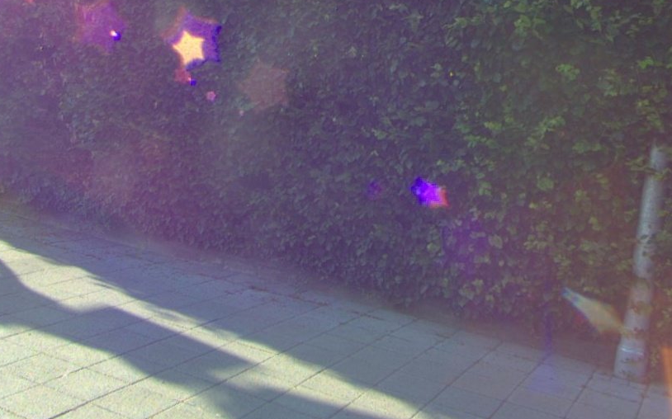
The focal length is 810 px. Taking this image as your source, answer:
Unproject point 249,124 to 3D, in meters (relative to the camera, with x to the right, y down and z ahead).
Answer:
(-0.67, -0.63, 6.20)

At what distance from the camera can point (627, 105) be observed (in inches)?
199

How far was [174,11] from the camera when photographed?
20.6ft

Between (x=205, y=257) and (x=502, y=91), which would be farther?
(x=205, y=257)

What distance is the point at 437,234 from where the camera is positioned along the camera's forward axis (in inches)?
220

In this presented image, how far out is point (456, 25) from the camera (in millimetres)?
5415

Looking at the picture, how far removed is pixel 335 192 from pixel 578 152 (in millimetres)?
1713

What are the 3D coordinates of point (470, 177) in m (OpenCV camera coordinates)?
(0.88, -0.21, 5.50)

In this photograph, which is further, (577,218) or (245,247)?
(245,247)

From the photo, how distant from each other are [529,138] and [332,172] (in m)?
1.43

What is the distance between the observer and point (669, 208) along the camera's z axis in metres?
5.05

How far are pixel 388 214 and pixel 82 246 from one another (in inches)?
104

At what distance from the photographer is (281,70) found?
19.7ft

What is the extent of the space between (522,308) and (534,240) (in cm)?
45

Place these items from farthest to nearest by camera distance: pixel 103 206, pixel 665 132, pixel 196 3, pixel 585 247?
pixel 103 206 > pixel 196 3 > pixel 585 247 > pixel 665 132

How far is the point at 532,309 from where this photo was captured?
5.44 metres

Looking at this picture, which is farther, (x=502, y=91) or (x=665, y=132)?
(x=502, y=91)

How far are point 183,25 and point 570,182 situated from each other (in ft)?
10.2

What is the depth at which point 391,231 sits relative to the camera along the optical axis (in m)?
5.83

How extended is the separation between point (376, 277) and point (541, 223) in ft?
4.08

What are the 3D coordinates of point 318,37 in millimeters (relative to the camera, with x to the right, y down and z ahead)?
(-132, -1192, 5804)

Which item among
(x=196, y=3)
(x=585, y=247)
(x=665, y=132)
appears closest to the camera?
(x=665, y=132)

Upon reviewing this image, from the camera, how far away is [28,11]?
703 cm
